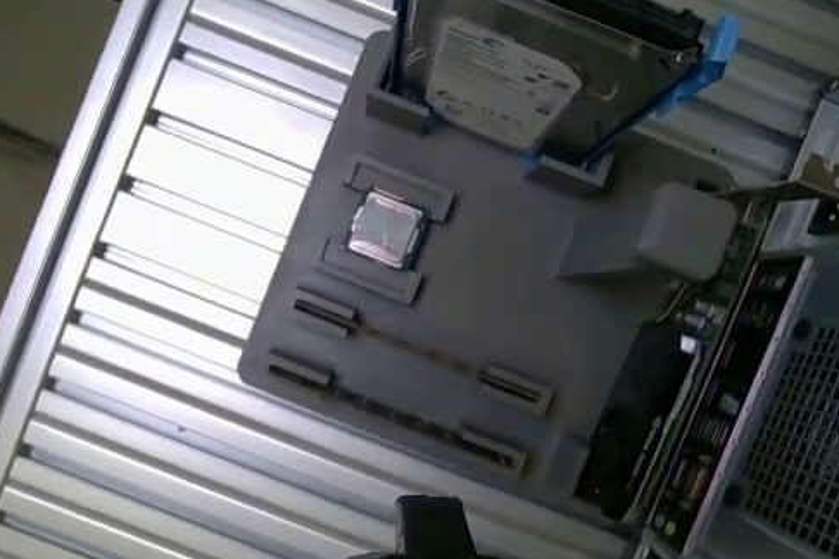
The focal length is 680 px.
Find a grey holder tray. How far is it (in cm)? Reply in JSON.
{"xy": [553, 335], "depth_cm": 37.0}
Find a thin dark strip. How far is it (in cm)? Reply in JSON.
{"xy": [415, 349], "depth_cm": 36.9}
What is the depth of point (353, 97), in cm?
36.8
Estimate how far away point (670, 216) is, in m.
0.234
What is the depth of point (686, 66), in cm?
22.7
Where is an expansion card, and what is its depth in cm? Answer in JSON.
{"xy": [674, 387], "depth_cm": 29.9}
